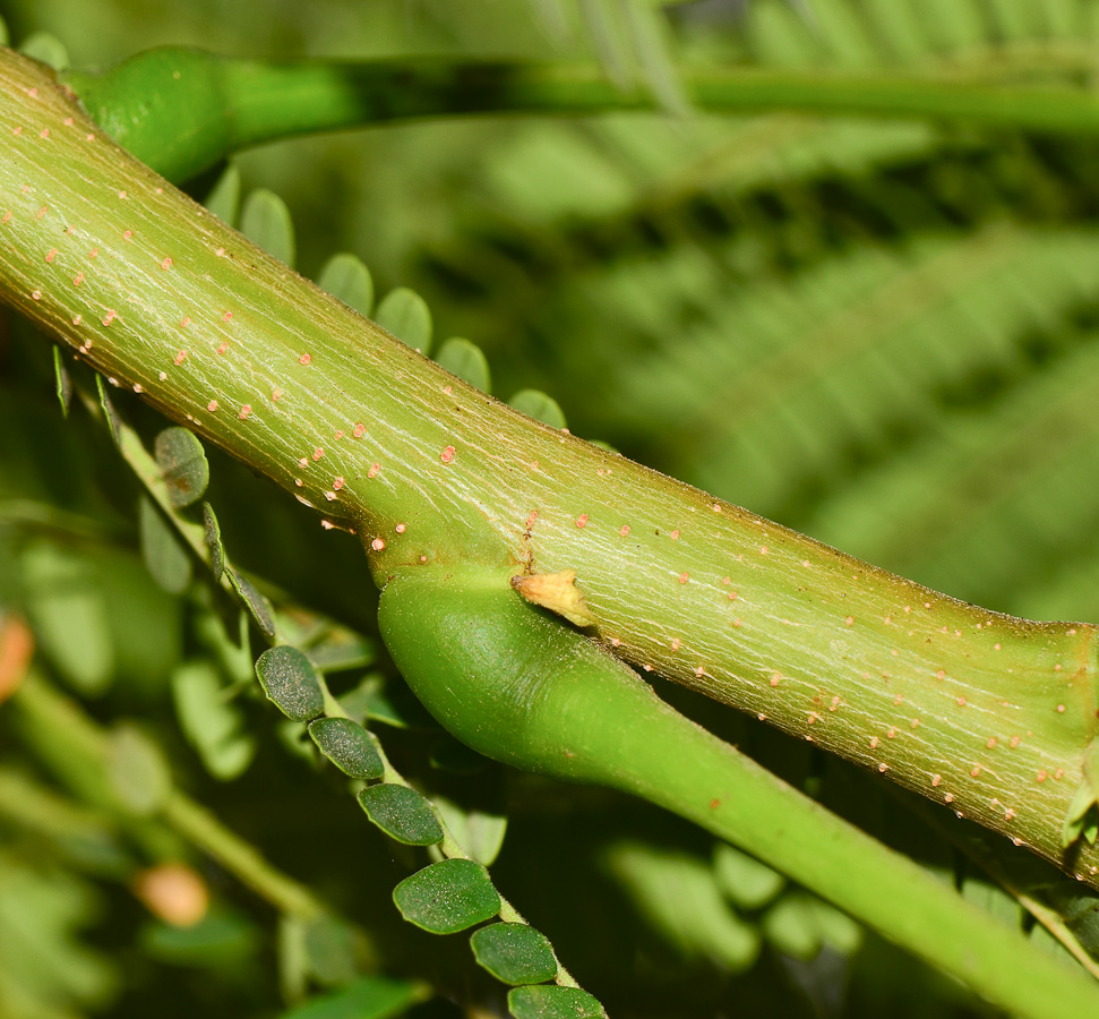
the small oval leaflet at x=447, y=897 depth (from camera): 11.0 cm
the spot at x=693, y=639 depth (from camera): 10.8 cm
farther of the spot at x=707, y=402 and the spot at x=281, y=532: the spot at x=707, y=402
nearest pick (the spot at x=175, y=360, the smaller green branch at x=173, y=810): the spot at x=175, y=360
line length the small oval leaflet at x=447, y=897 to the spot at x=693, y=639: 2.4 cm
